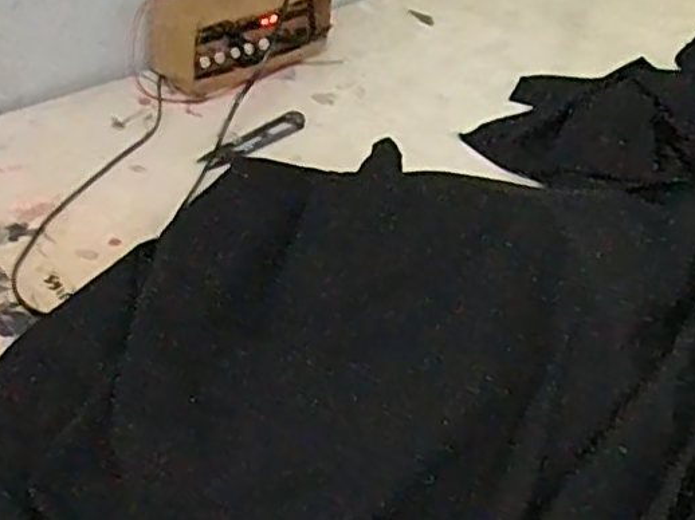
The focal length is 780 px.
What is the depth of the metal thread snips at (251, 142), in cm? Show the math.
Opposite edges: (205, 165), (304, 115)
Physical size: about 9.8 cm
Size in pixels = sqrt((304 - 205)^2 + (165 - 115)^2) = 111 px
Distance = focal length * physical size / size in pixels = 780 * 9.8 / 111 = 68.9 cm
